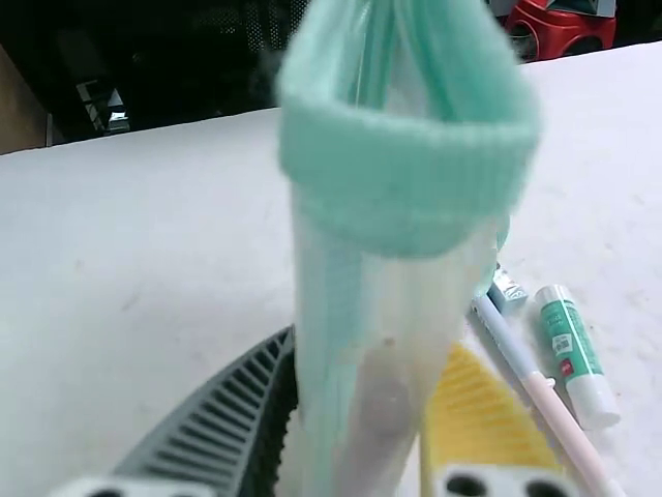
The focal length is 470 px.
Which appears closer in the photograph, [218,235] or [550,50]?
[218,235]

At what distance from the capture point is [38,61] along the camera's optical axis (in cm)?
119.9

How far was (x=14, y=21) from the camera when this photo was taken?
1.11m

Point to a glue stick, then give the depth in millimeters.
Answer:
(570, 351), 248 millimeters

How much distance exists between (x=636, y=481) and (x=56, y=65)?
1535 millimetres

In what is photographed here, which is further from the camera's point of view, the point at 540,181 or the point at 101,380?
the point at 540,181

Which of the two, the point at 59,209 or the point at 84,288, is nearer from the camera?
the point at 84,288

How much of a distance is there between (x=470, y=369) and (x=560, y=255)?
0.782 ft

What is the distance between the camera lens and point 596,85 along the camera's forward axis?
19.19 inches

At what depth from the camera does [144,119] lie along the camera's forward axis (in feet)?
1.97

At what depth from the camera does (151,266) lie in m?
0.32

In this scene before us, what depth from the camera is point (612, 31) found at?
57.87 inches

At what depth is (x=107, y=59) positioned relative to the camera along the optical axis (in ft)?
1.73

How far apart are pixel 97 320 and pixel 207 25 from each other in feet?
1.16

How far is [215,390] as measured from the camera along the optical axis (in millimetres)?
101

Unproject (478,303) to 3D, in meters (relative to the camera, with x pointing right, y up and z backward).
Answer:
(0.090, -0.033, -0.285)

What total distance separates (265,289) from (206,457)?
0.22 meters

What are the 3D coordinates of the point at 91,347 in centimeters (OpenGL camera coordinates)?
(-14.1, -5.7, -27.6)
